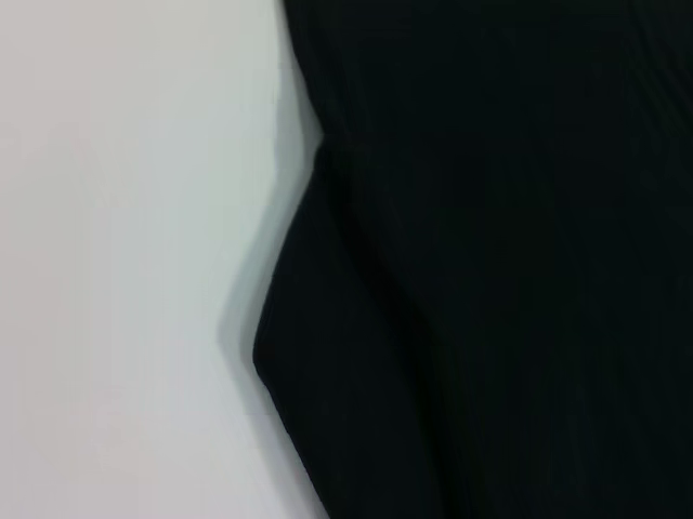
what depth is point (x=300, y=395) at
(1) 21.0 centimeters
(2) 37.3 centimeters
1
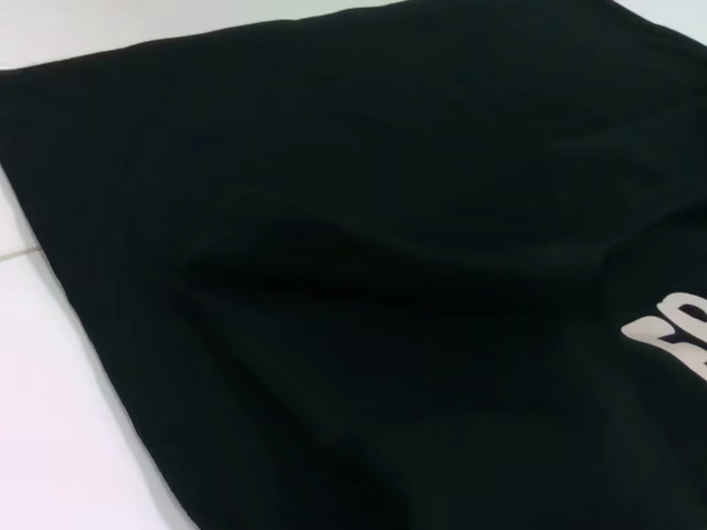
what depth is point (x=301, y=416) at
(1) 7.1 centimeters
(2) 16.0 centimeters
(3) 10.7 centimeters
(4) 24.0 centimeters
4
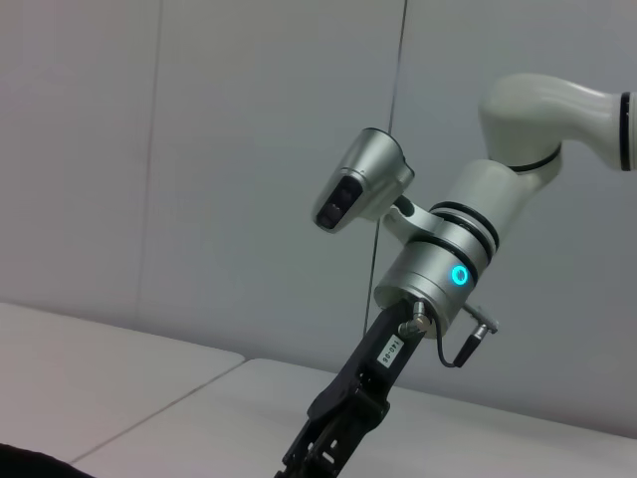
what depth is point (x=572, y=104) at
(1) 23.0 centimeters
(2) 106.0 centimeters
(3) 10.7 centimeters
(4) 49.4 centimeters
4
